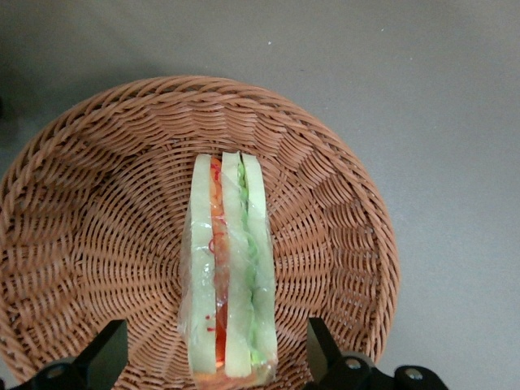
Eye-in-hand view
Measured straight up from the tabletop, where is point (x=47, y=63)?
Its height is 0.0 cm.

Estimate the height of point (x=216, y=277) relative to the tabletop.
Its height is 9.9 cm.

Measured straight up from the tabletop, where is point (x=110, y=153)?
It's 2.0 cm up.

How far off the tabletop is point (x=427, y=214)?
Its height is 0.0 cm.

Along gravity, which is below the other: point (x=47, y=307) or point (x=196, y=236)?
Point (x=47, y=307) is lower.

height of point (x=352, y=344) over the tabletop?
It's 4.4 cm up.

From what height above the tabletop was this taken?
It's 26.3 cm up.

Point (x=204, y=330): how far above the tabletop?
Its height is 11.8 cm.

